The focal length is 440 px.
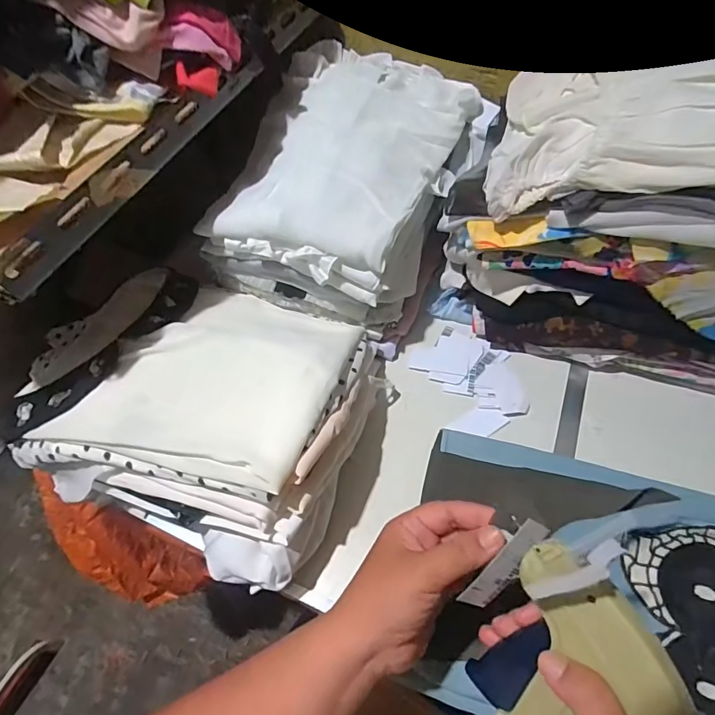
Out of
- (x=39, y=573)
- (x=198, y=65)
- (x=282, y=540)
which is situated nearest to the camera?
(x=282, y=540)

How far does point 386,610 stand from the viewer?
279 millimetres

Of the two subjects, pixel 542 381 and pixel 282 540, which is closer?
pixel 282 540

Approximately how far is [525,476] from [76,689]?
1125mm

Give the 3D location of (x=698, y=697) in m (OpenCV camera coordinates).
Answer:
(0.264, 0.263, 0.340)

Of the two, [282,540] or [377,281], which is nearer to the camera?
[282,540]

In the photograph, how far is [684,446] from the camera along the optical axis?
47.9cm

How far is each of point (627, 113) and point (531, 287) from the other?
6.89 inches

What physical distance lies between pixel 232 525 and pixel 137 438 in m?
0.108

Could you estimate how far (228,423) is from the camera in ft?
1.187

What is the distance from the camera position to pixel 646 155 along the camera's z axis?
0.367 meters

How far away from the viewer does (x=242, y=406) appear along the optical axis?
37.2 centimetres

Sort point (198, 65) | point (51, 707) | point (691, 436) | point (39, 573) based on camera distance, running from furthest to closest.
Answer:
1. point (39, 573)
2. point (51, 707)
3. point (691, 436)
4. point (198, 65)

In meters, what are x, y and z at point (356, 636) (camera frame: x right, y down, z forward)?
(-0.001, 0.175, 0.276)

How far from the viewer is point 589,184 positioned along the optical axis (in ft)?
1.269

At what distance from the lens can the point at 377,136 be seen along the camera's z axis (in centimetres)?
51.9

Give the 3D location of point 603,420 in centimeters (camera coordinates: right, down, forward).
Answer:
(27.8, 7.1, 49.6)

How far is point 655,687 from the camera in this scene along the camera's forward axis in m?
0.231

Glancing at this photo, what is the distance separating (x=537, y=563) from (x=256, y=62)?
1.765 ft

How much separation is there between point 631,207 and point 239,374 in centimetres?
37.6

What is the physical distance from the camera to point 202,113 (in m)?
0.430

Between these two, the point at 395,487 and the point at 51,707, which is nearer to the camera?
the point at 395,487

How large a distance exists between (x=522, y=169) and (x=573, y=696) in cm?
40.4
